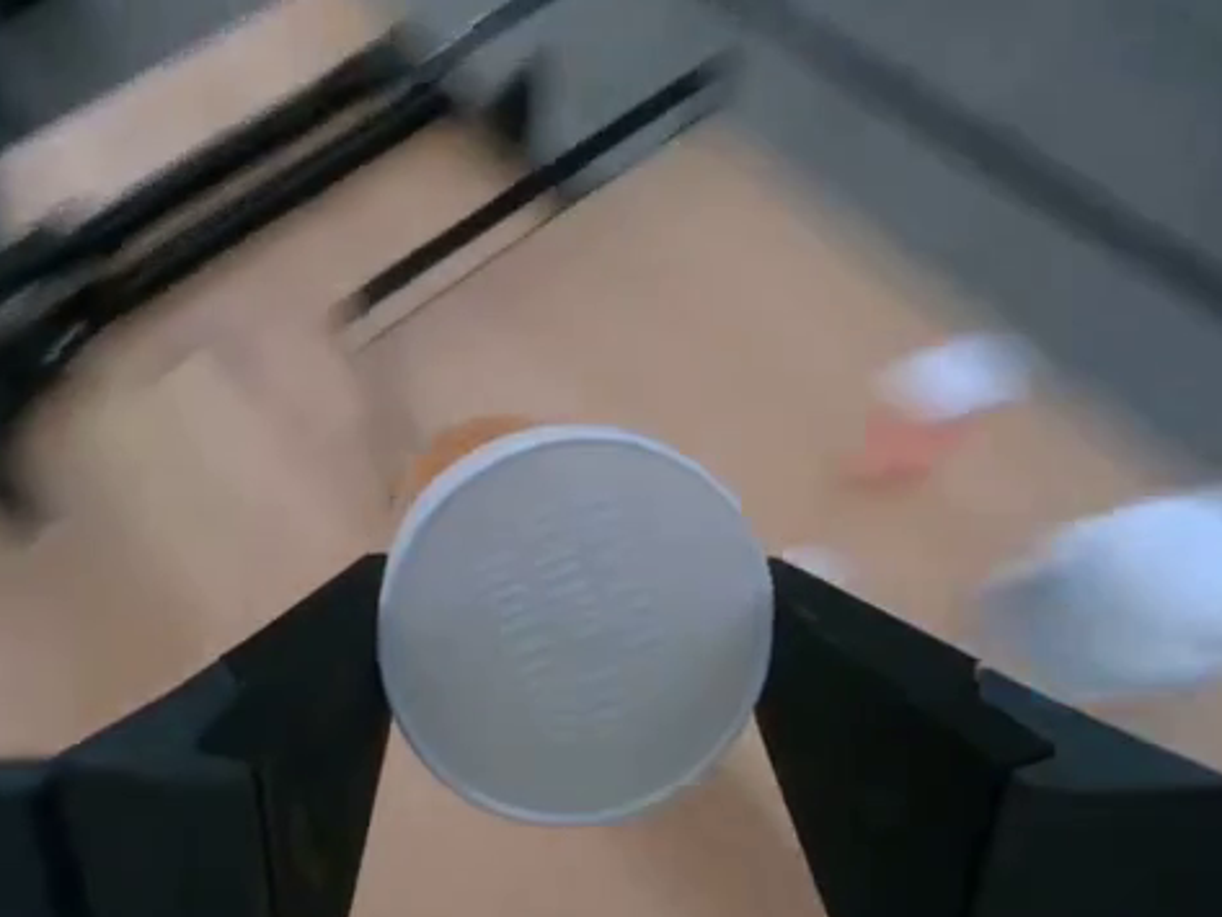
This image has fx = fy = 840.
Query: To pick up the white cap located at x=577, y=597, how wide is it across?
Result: About 0.044 m
